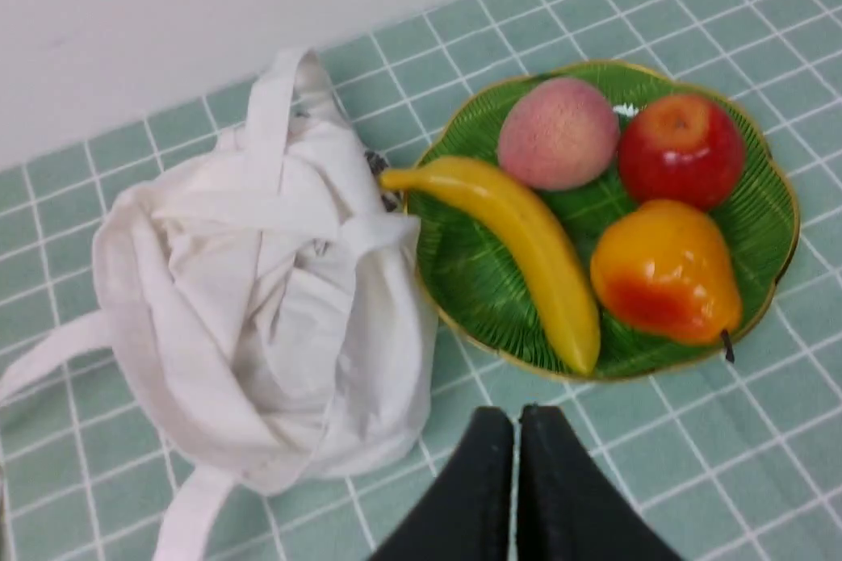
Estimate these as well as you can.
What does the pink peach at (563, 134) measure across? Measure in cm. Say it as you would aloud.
seven centimetres
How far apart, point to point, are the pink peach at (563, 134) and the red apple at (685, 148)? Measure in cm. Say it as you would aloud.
eight centimetres
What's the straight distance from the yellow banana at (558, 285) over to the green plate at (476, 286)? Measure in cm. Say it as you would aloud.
seven centimetres
